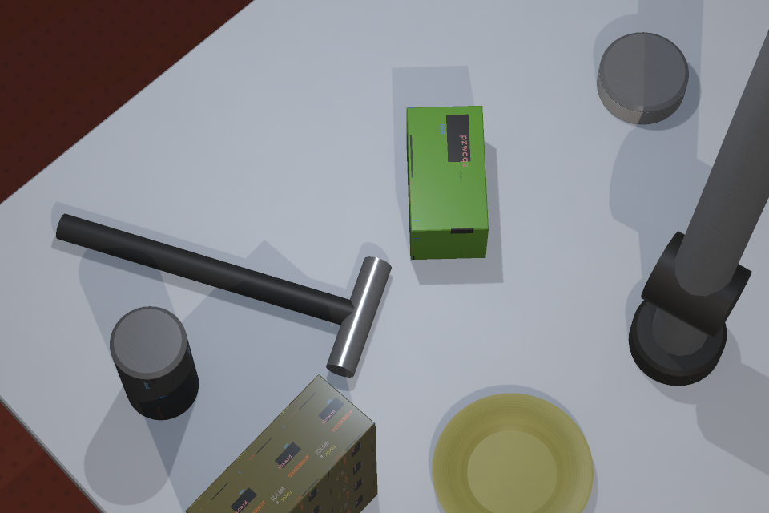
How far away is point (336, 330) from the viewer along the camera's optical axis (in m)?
1.88

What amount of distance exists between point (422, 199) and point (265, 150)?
183mm

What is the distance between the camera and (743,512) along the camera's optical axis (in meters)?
1.81

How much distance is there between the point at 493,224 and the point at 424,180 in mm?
96

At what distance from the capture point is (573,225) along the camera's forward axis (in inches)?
75.39

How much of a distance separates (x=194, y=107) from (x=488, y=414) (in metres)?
0.42

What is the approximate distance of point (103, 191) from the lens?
1.93m

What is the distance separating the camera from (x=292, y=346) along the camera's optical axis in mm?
1871

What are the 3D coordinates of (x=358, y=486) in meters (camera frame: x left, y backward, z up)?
(0.022, -1.734, -0.195)

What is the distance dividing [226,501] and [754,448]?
1.672ft

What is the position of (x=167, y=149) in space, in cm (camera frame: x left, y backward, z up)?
(20.7, -194.7, 10.2)

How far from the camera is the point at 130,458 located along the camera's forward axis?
1.83 metres

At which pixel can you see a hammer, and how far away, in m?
(250, 284), 1.868 m

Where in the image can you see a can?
[155, 362]

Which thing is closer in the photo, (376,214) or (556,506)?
(556,506)

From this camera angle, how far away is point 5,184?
294.8cm

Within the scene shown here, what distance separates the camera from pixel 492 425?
1833 mm
